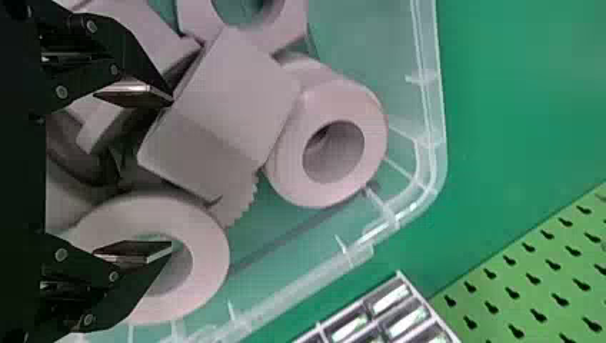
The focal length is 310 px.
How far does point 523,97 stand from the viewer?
1.462 feet

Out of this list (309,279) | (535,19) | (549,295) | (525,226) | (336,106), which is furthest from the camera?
(525,226)

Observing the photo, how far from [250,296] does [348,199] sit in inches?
4.36

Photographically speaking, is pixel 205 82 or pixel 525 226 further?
pixel 525 226

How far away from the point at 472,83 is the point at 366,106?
263mm

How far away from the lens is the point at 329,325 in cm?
50.0

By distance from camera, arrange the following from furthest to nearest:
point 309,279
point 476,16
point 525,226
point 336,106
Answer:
point 525,226 → point 476,16 → point 309,279 → point 336,106

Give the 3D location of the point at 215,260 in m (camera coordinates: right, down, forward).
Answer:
(-0.063, 0.061, 0.216)

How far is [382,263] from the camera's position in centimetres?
50.1

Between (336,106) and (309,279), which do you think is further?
(309,279)

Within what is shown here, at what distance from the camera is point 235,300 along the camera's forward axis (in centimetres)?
22.9

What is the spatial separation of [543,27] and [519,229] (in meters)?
0.41

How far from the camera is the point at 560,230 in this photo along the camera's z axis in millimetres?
627

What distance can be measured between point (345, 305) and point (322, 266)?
0.33 m

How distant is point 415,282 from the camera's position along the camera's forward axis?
1.864 feet

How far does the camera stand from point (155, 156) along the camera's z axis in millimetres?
165

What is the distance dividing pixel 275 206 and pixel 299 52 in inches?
5.69

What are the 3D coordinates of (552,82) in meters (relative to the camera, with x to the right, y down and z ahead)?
(0.368, -0.137, 0.453)

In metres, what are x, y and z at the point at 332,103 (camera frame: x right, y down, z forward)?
(0.018, -0.046, 0.199)

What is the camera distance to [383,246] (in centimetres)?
48.1

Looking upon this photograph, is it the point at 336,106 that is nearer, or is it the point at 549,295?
the point at 336,106

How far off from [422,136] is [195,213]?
157mm

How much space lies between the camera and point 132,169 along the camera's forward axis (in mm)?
214
